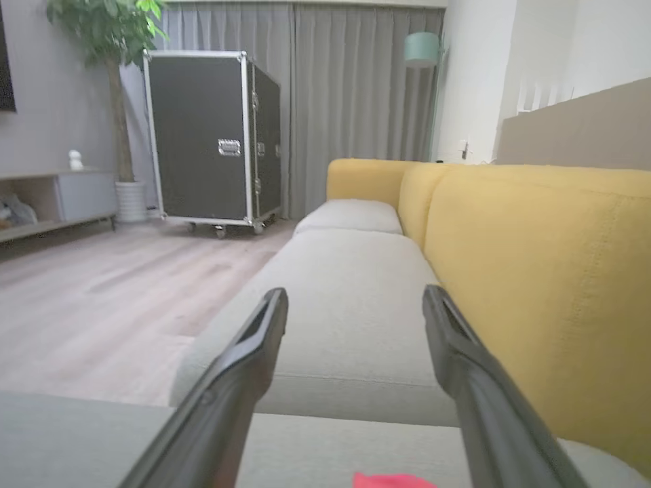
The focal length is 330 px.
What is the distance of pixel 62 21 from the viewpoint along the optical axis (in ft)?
8.451

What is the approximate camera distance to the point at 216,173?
2505 millimetres

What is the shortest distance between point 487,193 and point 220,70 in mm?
2150

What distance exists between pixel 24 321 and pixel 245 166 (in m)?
1.546

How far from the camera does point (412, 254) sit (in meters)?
1.161

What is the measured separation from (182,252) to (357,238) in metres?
1.451

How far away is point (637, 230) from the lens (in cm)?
37.5

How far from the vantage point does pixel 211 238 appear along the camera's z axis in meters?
2.637

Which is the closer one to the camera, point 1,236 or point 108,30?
point 1,236

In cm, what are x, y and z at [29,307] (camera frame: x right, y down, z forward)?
(-124.1, 26.7, 144.3)

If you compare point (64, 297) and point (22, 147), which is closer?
point (64, 297)

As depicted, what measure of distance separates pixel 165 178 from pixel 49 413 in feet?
7.933

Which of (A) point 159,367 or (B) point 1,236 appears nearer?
(A) point 159,367

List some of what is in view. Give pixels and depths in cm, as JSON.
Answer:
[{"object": "black wheeled case", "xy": [207, 139], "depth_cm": 245.7}]

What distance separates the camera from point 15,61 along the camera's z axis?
2.271 metres

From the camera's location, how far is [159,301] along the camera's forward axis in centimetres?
153.5

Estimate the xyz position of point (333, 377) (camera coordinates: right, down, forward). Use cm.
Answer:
(1.3, 21.1, 51.6)

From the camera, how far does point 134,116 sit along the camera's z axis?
3.281m
